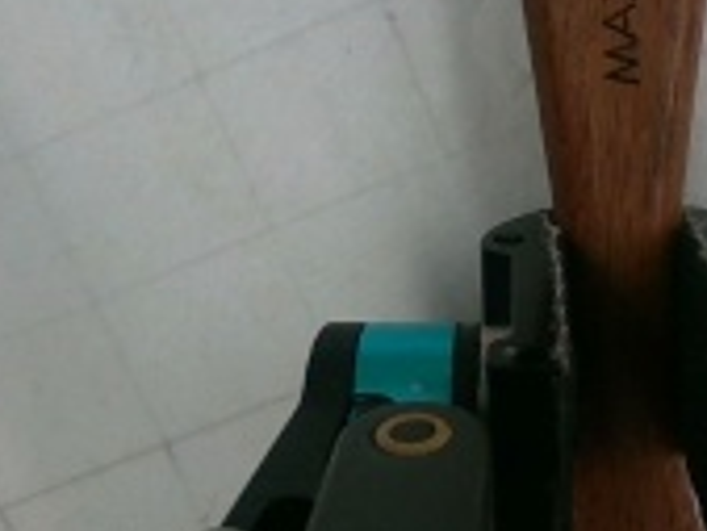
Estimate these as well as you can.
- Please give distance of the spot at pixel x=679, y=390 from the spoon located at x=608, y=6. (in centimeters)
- I get 3.7 centimeters.
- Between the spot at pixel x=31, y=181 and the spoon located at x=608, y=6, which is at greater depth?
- The spot at pixel x=31, y=181 is further away.
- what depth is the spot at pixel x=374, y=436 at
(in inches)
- The depth is 2.6 inches.
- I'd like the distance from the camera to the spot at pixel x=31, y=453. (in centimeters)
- Depth: 12.0 centimeters.
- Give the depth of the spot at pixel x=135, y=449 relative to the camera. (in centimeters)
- About 11.7 centimeters.
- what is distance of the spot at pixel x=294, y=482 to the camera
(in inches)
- Depth: 2.8 inches.
